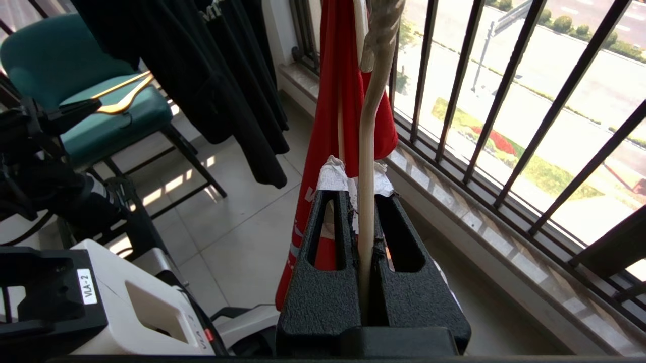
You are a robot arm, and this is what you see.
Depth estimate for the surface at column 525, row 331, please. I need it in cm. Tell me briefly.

The camera is 114.0 cm from the surface at column 525, row 331.

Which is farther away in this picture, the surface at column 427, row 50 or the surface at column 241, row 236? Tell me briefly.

The surface at column 241, row 236 is further away.

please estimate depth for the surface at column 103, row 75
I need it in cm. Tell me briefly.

The camera is 134.6 cm from the surface at column 103, row 75.

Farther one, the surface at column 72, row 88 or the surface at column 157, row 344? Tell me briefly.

The surface at column 72, row 88 is the farther one.

